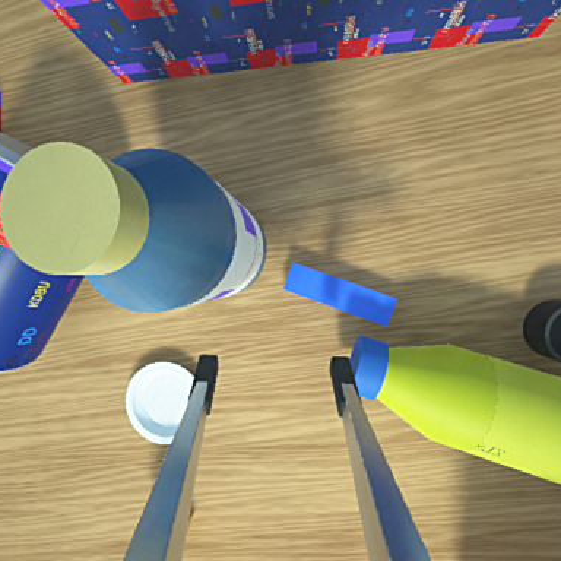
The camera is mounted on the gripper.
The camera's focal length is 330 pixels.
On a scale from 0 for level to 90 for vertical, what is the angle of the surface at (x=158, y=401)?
approx. 0°
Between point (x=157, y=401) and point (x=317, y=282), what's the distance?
approx. 126 mm
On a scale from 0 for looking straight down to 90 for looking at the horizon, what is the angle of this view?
approx. 6°
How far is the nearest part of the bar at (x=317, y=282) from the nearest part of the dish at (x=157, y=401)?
approx. 77 mm
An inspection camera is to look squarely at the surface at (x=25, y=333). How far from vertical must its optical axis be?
approx. 78°
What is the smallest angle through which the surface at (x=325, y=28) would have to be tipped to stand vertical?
approx. 0°
